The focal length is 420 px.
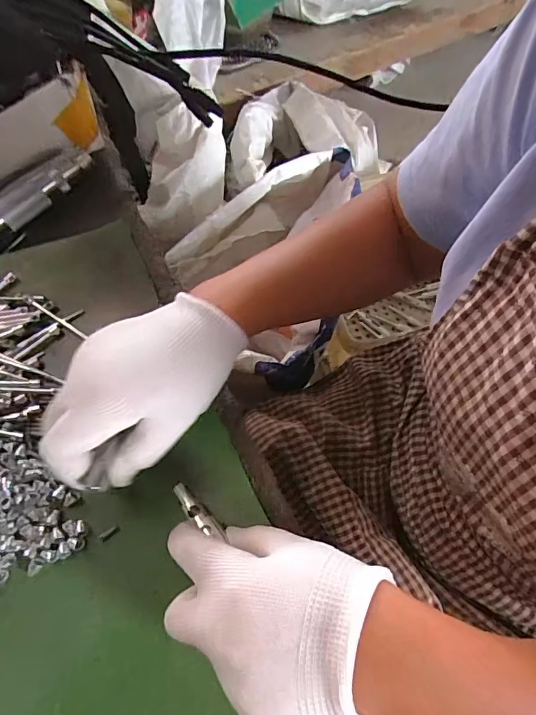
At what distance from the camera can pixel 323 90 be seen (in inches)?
46.26

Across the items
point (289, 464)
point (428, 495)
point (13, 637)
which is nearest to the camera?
point (13, 637)

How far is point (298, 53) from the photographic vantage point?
113.8 centimetres

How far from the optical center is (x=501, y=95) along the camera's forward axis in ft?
0.726

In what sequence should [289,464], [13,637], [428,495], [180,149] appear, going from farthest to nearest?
1. [180,149]
2. [289,464]
3. [428,495]
4. [13,637]

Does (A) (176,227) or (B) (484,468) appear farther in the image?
(A) (176,227)

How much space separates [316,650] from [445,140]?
0.302 m

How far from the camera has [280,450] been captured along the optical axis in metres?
0.407

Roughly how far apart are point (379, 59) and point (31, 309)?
3.969 ft

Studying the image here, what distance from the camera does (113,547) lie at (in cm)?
28.0

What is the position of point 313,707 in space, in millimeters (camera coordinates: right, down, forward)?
(20, 153, 170)

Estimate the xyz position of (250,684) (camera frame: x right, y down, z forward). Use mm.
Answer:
(-6, 144, 175)

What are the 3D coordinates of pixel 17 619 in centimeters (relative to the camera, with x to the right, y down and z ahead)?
(-15.0, 16.2, 26.8)

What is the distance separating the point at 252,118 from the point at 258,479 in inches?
33.89

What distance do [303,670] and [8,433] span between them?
249mm

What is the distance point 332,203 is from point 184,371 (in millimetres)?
460

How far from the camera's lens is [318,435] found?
1.388ft

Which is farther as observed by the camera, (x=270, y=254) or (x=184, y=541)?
(x=270, y=254)

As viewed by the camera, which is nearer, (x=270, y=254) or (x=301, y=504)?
(x=270, y=254)

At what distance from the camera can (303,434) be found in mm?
411

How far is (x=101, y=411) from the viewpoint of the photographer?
241 millimetres

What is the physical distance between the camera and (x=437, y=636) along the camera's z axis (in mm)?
173

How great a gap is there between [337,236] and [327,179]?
1.257ft
